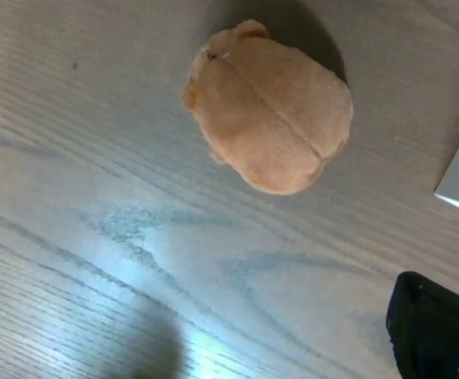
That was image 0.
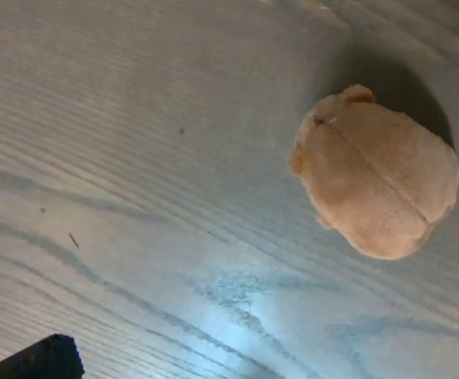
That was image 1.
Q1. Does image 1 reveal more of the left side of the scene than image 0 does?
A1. yes

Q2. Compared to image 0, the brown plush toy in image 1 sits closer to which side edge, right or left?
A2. right

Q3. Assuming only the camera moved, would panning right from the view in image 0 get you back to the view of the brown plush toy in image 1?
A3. no

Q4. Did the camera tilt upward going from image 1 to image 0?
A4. no

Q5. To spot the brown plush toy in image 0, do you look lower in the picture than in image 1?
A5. no

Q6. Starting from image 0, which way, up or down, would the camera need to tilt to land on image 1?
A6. up

